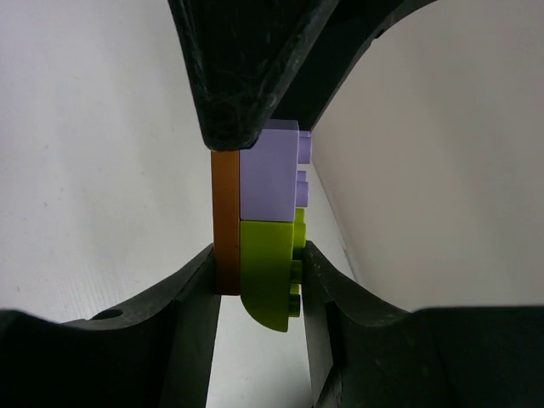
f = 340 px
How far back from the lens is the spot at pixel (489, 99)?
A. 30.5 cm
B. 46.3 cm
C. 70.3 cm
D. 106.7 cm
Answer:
B
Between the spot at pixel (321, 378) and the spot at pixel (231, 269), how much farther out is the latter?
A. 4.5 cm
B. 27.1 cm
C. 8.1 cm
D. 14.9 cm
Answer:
A
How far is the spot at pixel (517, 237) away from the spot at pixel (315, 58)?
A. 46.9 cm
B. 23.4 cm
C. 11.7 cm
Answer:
A
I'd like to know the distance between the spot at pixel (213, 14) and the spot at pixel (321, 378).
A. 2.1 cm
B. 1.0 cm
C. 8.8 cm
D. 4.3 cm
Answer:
C
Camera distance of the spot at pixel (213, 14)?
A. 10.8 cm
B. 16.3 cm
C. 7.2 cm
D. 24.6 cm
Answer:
C
